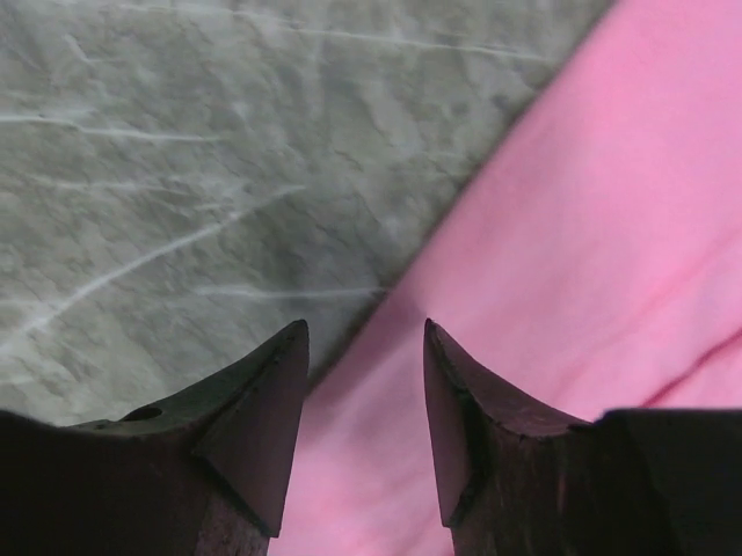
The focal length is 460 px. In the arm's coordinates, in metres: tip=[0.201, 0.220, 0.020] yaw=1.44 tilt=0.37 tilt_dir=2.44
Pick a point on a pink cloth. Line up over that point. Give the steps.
Pink cloth: at (583, 266)
Spot straight below the gripper: (357, 307)
Error right in the picture ≈ 0.086 m
Error up in the picture ≈ 0.006 m
Picture right, in the arm's axes = (cos(yaw), sin(yaw)) = (cos(1.44), sin(1.44)) = (0.130, 0.991)
Picture up, in the arm's axes = (-sin(yaw), cos(yaw)) = (-0.991, 0.130)
Move = error right × picture right + error up × picture up = 0.086 × (0.130, 0.991) + 0.006 × (-0.991, 0.130) = (0.005, 0.086) m
New position = tip + move = (0.201, 0.220) + (0.005, 0.086) = (0.206, 0.306) m
Length of the move = √(0.005² + 0.086²) = 0.086 m
Lined up before moving (within 0.02 m)? 0.086 ≥ 0.02, so no
